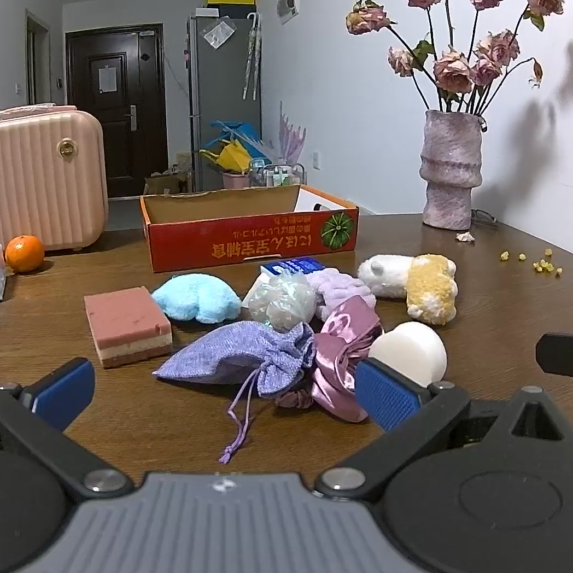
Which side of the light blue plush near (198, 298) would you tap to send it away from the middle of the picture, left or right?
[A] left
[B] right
[B]
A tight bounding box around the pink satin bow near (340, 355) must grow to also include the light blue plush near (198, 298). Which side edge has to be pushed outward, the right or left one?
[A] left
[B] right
[A]
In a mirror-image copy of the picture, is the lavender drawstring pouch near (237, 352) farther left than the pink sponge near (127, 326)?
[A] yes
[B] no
[A]
